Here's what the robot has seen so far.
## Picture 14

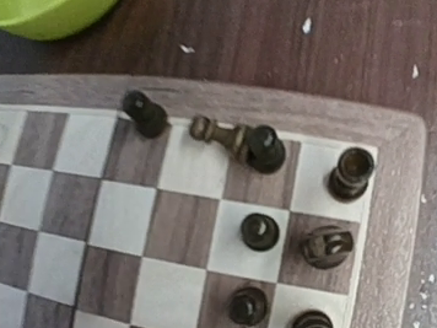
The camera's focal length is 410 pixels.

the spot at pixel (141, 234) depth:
179 millimetres
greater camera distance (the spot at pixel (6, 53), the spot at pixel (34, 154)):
the spot at pixel (6, 53)
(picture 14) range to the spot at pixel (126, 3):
252 millimetres
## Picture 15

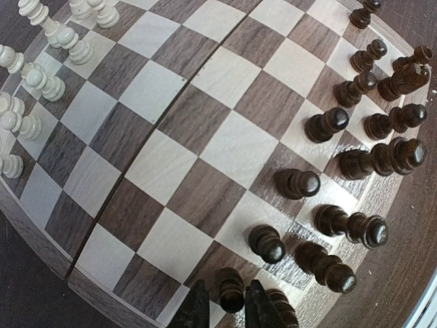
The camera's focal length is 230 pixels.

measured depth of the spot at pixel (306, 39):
124 millimetres
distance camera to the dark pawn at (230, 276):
104 millimetres
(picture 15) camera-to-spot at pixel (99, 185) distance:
113 millimetres
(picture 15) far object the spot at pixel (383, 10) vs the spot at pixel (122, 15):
the spot at pixel (383, 10)
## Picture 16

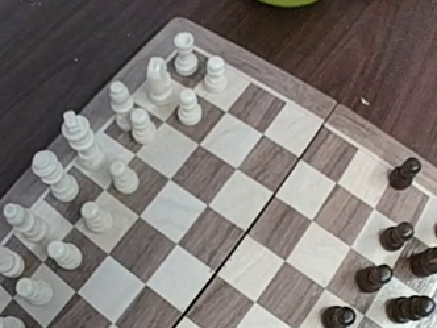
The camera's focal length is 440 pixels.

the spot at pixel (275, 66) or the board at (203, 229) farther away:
the spot at pixel (275, 66)
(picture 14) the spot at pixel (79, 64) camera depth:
245 millimetres
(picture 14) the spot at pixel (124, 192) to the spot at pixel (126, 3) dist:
135 millimetres
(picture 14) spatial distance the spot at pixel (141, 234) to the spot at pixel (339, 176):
89 millimetres
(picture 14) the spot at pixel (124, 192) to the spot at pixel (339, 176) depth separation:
43 millimetres
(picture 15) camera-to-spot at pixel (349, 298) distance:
137 millimetres
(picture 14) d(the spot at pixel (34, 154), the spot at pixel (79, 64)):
71 millimetres
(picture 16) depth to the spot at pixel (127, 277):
254 millimetres
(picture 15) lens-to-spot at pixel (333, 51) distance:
124 millimetres
